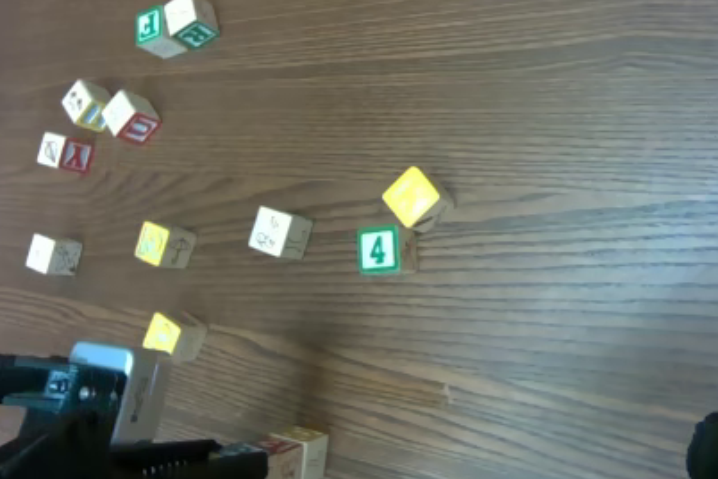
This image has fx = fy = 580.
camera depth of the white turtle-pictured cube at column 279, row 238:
0.410 m
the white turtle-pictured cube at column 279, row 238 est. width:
0.038 m
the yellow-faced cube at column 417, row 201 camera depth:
0.369 m
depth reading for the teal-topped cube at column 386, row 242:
0.374 m
